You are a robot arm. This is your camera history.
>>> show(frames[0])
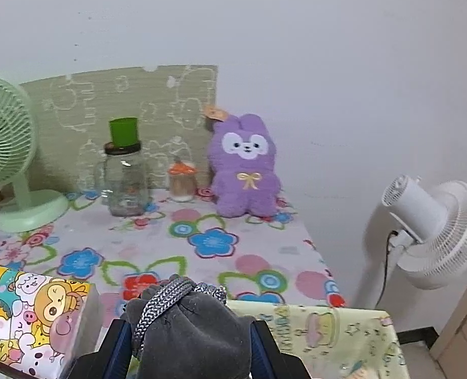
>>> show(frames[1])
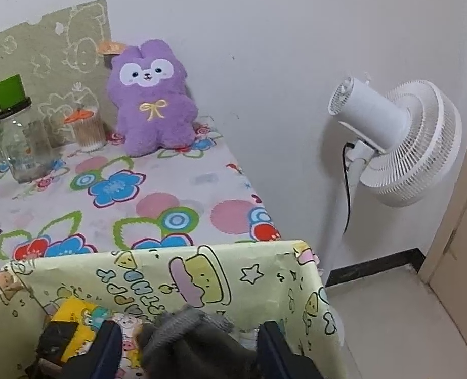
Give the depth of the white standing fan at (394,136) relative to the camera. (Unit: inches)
22.1
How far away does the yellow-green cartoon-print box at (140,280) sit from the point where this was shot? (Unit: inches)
6.7
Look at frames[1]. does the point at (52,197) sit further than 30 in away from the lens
nope
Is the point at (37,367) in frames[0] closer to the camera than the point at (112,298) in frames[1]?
yep
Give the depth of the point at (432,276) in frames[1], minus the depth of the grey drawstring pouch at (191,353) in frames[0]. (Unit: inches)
39.4
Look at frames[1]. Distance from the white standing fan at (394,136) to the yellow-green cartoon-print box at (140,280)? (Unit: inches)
22.4
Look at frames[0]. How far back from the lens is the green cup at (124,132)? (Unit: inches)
20.9
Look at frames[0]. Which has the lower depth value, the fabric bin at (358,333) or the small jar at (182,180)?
fabric bin
